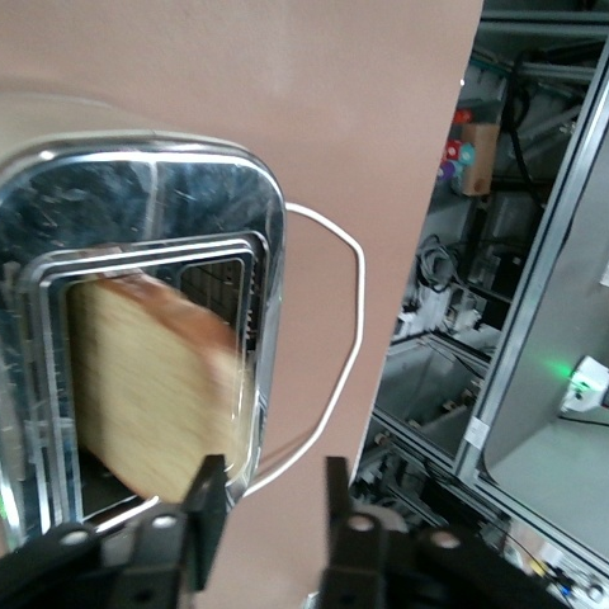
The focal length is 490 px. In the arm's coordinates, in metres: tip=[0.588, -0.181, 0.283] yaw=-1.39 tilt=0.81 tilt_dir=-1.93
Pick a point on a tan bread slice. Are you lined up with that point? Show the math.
Tan bread slice: pixel (151, 379)
Going straight down, the gripper lands at: (241, 451)
Error right in the picture ≈ -0.015 m
Error up in the picture ≈ 0.023 m
Picture right, in the arm's axes = (cos(yaw), sin(yaw)) = (cos(-1.39), sin(-1.39)) = (0.180, -0.984)
Picture up, in the arm's axes = (-sin(yaw), cos(yaw)) = (0.984, 0.180)
Move = error right × picture right + error up × picture up = -0.015 × (0.180, -0.984) + 0.023 × (0.984, 0.180) = (0.020, 0.019) m
New position = tip + move = (0.588, -0.181) + (0.020, 0.019) = (0.608, -0.162) m
Distance to move = √(0.020² + 0.019²) = 0.028 m
Lined up (within 0.02 m)? 0.028 ≥ 0.02, so no
